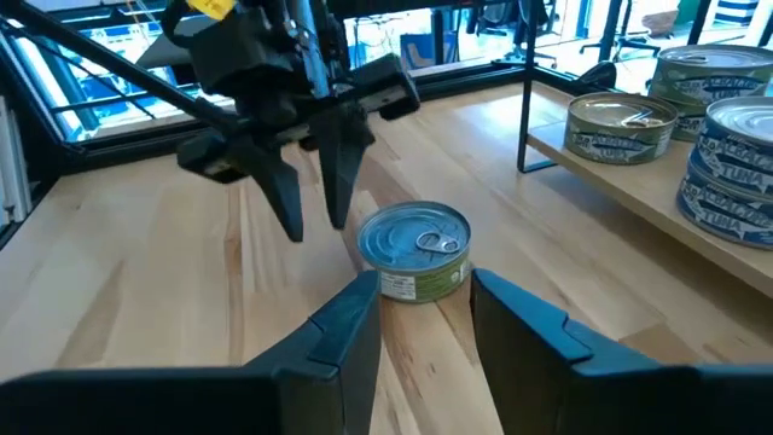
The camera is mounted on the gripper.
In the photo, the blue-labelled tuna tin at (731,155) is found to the right of the gripper.
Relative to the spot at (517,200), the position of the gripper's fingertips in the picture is lower.
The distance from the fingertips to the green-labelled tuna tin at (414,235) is 18.6 centimeters.
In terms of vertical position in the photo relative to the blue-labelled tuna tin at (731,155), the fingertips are further down.
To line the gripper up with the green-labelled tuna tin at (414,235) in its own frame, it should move 0.4 centimeters to the right and 6.0 centimeters down.
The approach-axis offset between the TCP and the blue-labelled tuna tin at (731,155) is 12.8 centimeters.
